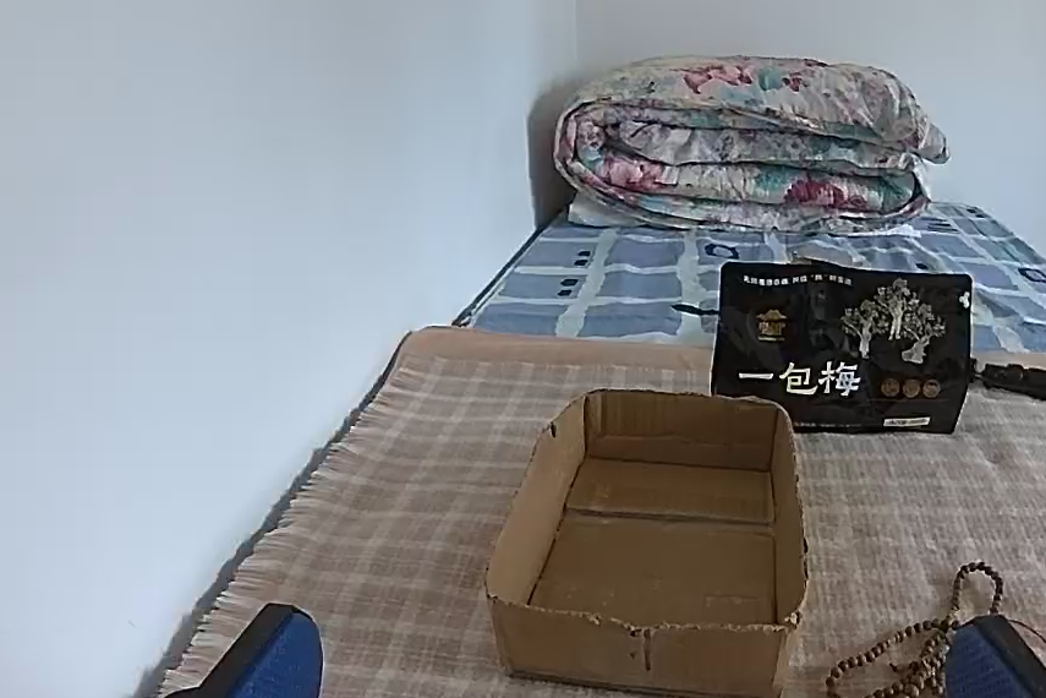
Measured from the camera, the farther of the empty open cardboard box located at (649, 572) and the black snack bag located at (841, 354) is the black snack bag.
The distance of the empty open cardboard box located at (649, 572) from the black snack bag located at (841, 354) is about 28.3cm.
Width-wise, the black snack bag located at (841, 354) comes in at 14.6cm.
